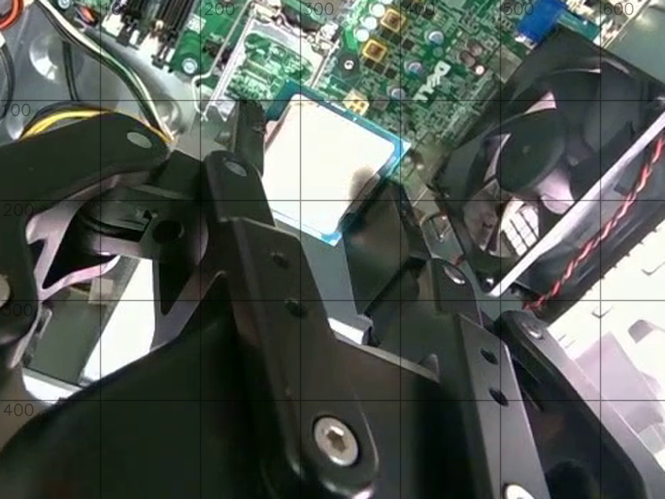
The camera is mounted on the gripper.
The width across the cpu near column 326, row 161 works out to three centimetres.
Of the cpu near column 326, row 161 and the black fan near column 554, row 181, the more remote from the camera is the black fan.
